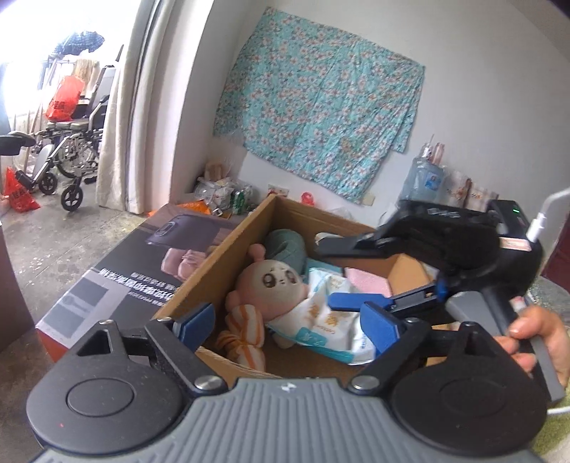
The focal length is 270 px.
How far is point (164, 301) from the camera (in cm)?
41.3
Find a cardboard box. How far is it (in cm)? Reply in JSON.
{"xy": [212, 280], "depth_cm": 28.4}
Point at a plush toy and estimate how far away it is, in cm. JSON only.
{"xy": [270, 288], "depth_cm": 34.3}
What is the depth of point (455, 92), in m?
1.522
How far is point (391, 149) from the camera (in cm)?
180.1
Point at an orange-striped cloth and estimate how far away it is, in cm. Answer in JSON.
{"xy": [242, 339], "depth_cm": 28.7}
